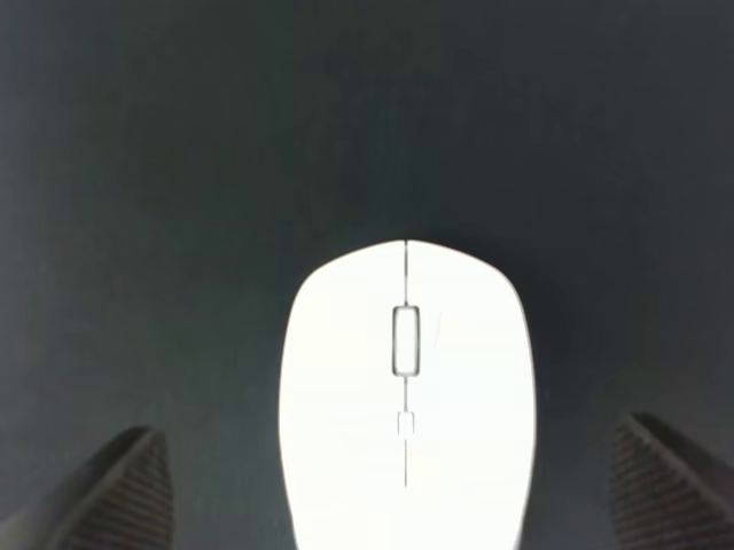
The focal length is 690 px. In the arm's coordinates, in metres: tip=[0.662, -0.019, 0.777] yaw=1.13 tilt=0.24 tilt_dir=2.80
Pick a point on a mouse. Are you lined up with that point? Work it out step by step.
Mouse: at (407, 391)
Going straight down, the gripper lands at: (389, 389)
Offset right in the picture ≈ 0.004 m
Offset up in the picture ≈ 0.000 m
Picture right, in the arm's axes = (cos(yaw), sin(yaw)) = (cos(1.13), sin(1.13)) = (0.427, 0.904)
Picture up, in the arm's axes = (-sin(yaw), cos(yaw)) = (-0.904, 0.427)
Move = offset right * picture right + offset up * picture up = 0.004 * (0.427, 0.904) + 0.000 * (-0.904, 0.427) = (0.002, 0.004) m
New position = tip + move = (0.662, -0.019) + (0.002, 0.004) = (0.664, -0.015) m
Length of the move = sqrt(0.002^2 + 0.004^2) = 0.004 m
Lined up (within 0.02 m)? 0.004 < 0.02, so yes
